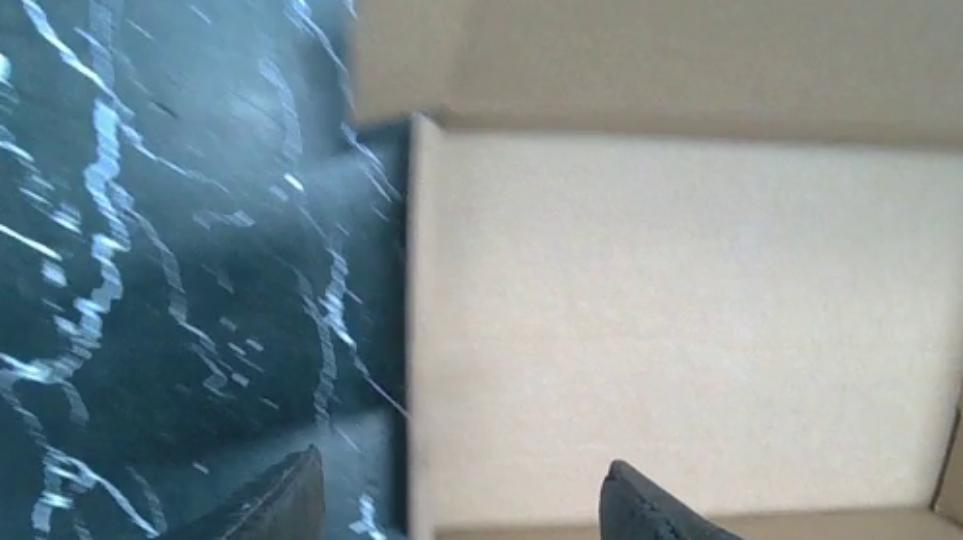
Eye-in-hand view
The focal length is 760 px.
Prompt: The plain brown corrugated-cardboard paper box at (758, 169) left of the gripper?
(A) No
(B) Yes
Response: A

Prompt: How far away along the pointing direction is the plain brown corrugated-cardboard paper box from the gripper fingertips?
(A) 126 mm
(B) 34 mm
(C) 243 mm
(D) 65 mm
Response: A

